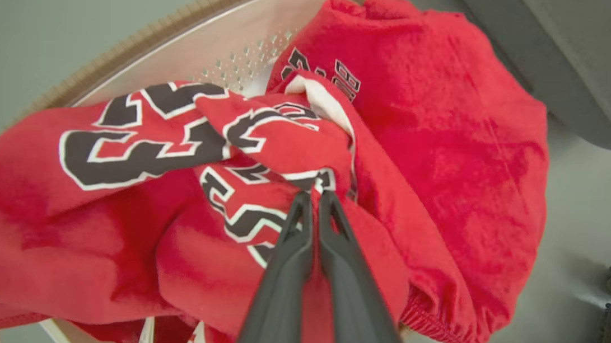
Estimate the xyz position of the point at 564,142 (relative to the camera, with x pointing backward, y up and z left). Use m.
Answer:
(-0.389, 0.043, -0.390)

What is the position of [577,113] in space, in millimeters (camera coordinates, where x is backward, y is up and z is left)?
(-308, 70, -326)

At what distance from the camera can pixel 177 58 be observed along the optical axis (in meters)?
0.196

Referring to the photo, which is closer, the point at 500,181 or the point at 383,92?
the point at 500,181

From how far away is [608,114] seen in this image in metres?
0.271

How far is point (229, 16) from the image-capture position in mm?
196

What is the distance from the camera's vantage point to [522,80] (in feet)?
1.166

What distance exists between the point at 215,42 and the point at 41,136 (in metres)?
0.128

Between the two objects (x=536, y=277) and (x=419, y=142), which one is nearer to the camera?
(x=419, y=142)

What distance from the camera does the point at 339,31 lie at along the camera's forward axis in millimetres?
178

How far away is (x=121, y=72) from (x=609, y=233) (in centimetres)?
63.1

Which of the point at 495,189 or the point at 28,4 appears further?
the point at 28,4

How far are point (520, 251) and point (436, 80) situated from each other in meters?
0.109

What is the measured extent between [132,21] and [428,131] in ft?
1.187

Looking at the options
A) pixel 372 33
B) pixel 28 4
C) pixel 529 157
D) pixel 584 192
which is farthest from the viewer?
pixel 584 192

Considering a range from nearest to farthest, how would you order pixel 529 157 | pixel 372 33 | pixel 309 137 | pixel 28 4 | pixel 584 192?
pixel 309 137, pixel 529 157, pixel 372 33, pixel 28 4, pixel 584 192

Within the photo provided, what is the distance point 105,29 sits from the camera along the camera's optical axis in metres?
0.322

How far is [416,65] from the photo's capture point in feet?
0.546

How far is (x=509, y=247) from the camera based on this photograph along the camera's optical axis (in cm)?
14.5

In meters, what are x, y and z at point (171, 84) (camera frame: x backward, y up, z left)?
(-0.162, 0.052, 0.079)

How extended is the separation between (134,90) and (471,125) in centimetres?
22.1

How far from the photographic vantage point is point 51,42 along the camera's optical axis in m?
0.311

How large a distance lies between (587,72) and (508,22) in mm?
98
